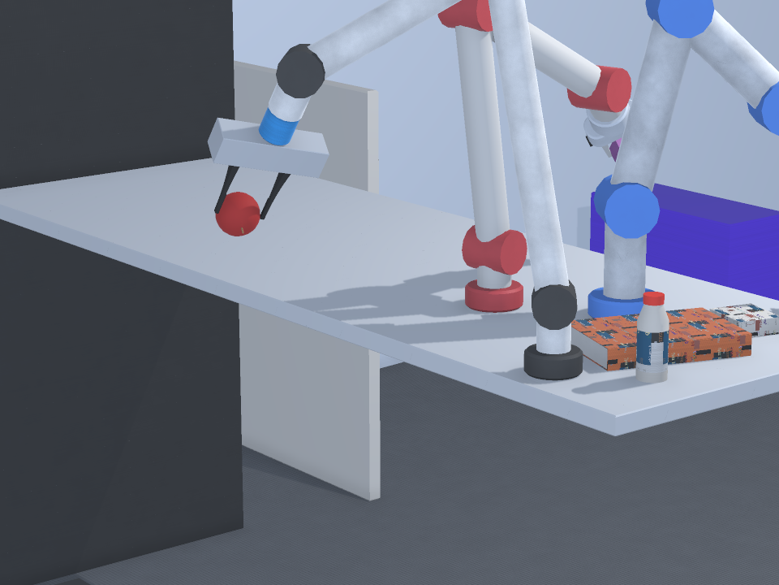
Say whether pixel (161,192) is located less than 3 m from the camera that shot this. True or false?
False.

Please tell me the depth of the book @ (684,339) as seen from the camera.
3.27 m.

Between the bottle @ (652,340) and pixel (582,316), what's the distance?
0.37 m.

Give the depth of the box @ (750,318) relative to the camera.
3.40 m.

Identify the one closer to the camera: pixel (190,201) or the bottle @ (652,340).
The bottle @ (652,340).

Distance from camera: which is greater, pixel (338,361) or pixel (582,316)?
Pixel (338,361).

